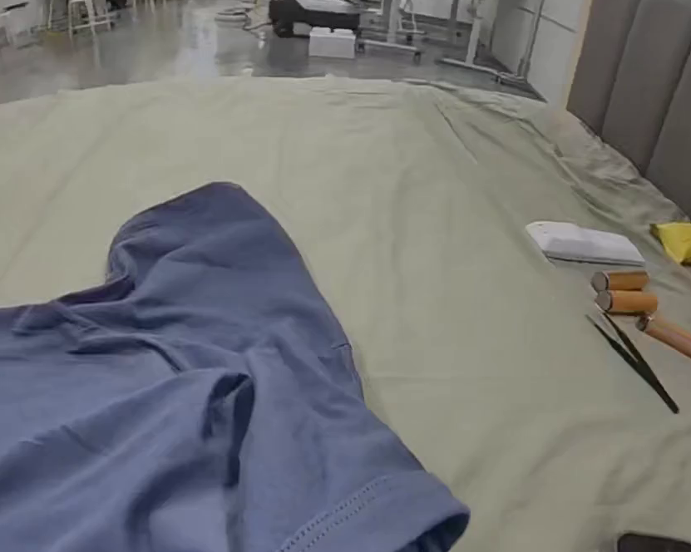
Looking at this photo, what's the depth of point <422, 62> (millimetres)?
around 3365 millimetres
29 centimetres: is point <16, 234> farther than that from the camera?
yes
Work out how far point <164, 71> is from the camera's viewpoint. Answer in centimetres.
around 287 centimetres
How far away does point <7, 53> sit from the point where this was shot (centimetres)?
around 413 centimetres
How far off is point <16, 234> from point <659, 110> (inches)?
around 36 inches
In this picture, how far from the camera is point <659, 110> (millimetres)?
around 667 millimetres
